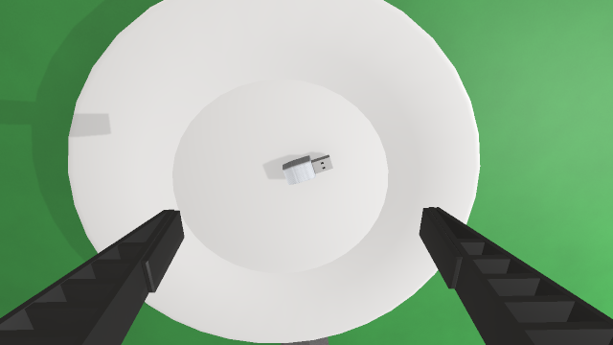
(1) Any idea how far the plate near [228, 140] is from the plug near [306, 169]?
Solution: 52 millimetres.
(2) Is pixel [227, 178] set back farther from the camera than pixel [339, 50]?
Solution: Yep.
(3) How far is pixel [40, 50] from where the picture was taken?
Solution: 188 millimetres.
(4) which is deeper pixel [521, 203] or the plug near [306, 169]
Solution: Pixel [521, 203].
